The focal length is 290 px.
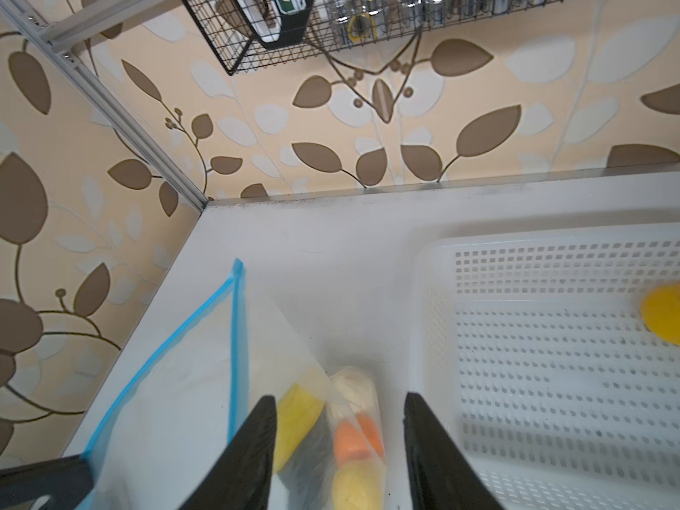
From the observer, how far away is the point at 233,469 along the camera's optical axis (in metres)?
0.066

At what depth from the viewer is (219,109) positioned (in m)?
0.588

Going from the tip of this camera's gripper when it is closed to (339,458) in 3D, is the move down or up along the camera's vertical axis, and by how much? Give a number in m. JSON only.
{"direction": "down", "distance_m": 0.158}

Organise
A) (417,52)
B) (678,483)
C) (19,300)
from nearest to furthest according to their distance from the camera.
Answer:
(678,483)
(417,52)
(19,300)

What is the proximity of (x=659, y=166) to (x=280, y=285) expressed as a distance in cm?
68.2

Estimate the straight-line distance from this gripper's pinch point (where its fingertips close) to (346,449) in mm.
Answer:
261

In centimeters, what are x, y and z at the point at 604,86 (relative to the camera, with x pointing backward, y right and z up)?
(-40.2, 38.0, 22.7)

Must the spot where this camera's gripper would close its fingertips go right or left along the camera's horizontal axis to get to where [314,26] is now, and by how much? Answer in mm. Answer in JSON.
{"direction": "left", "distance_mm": 26}

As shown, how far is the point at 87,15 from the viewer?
47.0 cm

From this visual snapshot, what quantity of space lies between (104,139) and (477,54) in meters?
0.776

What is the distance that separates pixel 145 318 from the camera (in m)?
0.655

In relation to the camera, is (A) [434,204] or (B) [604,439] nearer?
(B) [604,439]

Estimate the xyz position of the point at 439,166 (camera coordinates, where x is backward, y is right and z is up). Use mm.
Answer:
(-575, 203, 168)

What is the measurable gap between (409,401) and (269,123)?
1.978 ft

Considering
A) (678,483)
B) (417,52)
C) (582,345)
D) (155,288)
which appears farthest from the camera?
(155,288)

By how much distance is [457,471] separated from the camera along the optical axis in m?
0.066

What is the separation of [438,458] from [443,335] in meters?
0.340

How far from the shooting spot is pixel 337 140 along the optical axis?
1.907 ft

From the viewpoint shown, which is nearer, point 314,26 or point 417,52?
point 314,26

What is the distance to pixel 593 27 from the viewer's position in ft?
1.164

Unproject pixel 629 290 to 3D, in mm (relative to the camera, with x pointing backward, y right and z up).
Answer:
(-356, 363, -41)

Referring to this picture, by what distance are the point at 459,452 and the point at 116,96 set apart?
857 millimetres

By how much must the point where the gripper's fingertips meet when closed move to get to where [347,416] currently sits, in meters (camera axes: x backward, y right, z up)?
(-0.247, 0.011, -0.131)

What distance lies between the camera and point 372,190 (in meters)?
0.653

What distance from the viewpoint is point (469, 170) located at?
563 millimetres

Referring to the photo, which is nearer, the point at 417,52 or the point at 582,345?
the point at 582,345

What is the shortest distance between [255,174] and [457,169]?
0.478 metres
